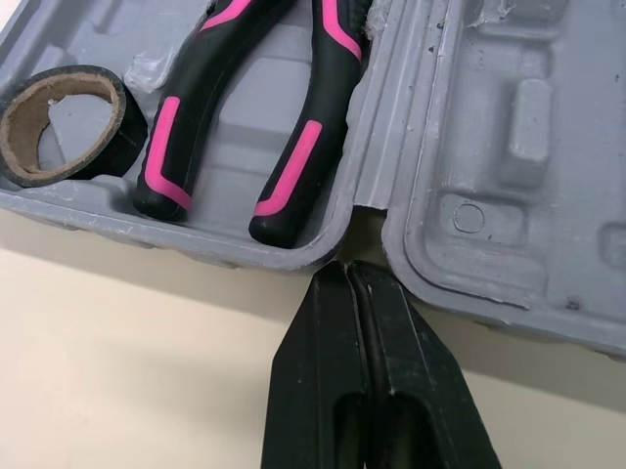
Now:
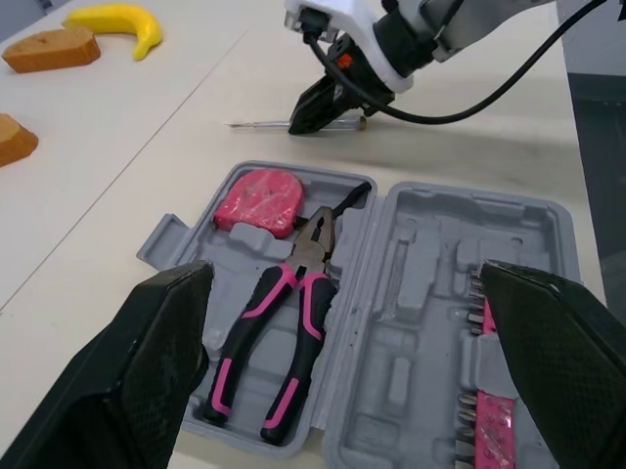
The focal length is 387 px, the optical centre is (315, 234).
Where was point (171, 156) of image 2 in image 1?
out of view
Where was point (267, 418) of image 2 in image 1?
[262, 199]
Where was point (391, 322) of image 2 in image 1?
[497, 29]
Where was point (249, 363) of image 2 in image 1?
[222, 119]
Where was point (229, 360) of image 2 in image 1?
[175, 99]
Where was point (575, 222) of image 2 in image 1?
out of view
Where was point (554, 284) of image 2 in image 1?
on the gripper
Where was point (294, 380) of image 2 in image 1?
[313, 124]
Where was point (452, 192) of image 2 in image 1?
out of view
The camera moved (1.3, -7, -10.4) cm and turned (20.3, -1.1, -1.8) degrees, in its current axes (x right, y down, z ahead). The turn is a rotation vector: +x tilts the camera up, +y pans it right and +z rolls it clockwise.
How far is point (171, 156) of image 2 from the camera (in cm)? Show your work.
Match in image 1: out of view, so can't triangulate
Depth by eye ≈ 38.8 cm
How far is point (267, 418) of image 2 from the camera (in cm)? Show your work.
Match in image 1: (262, 199)
Lens distortion: small
Corrected for the turn = (262, 199) rotated by (-20.3, 1.1, 1.8) degrees = (267, 337)
Shift in y = 337 - 418 = -81 px
Pixels from centre = 337 - 234 = 103 px
Depth = (focal length * move down - pixels from centre * move ahead) / shift = (387 * (-7) - 103 * (-10.4)) / (-81) = (-2709 - (-1071.2)) / (-81) = -1637.8 / (-81) = 20.2 cm
